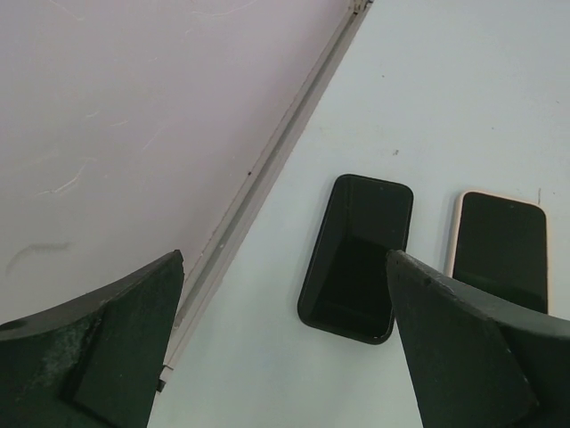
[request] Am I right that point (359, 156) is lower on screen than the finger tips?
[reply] No.
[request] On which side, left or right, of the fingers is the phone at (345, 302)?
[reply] The phone at (345, 302)? right.
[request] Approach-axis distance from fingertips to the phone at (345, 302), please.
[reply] Roughly 0.040 m ahead of the tips.
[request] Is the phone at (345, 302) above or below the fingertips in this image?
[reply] The phone at (345, 302) appears below the fingertips in the image.
